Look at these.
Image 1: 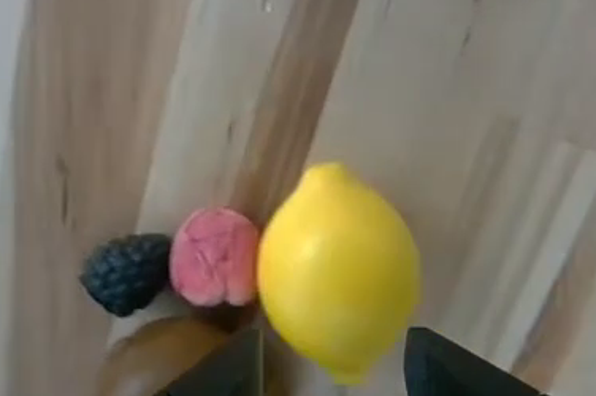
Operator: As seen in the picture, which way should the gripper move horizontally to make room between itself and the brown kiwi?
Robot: right
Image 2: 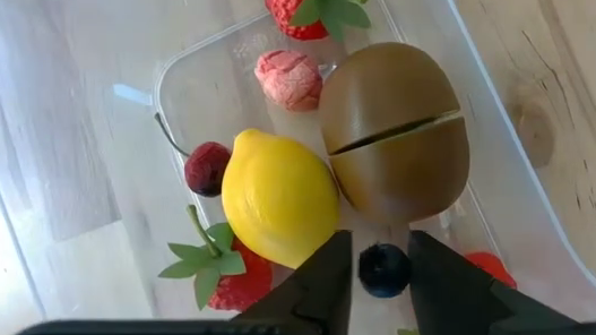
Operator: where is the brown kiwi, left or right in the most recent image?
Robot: right
